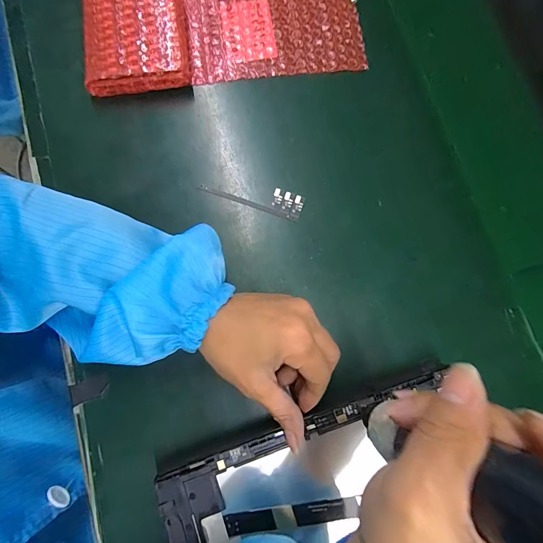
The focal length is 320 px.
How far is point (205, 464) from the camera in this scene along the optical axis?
0.788ft

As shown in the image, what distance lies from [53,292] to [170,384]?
0.12 m

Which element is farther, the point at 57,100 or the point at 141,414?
the point at 57,100

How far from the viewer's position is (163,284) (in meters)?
0.21

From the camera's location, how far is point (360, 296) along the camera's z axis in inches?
11.47

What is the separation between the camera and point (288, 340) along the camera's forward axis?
20.9 centimetres

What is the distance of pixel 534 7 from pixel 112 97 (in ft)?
1.89

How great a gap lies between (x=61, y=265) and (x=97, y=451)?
15.8 cm

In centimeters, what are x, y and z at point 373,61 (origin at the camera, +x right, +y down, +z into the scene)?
(10.3, -21.4, 33.2)

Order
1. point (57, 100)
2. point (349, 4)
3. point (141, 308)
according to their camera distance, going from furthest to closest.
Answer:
point (349, 4), point (57, 100), point (141, 308)

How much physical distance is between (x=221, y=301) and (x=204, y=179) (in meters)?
0.13

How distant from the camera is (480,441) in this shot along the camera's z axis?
0.13 meters

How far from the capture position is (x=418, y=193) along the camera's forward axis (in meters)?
0.32

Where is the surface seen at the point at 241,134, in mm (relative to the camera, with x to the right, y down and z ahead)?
(-30, -133, 308)

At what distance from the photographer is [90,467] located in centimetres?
25.7

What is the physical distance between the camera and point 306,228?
298 mm

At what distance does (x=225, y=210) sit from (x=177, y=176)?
0.184ft

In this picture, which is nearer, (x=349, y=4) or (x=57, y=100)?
(x=57, y=100)

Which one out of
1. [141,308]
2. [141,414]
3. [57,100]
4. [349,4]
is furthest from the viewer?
[349,4]

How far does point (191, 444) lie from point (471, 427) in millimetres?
216

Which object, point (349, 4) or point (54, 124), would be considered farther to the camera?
point (349, 4)

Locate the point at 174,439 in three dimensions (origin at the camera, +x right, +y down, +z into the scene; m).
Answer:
(-0.081, 0.139, 0.267)

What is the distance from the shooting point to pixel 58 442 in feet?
0.94
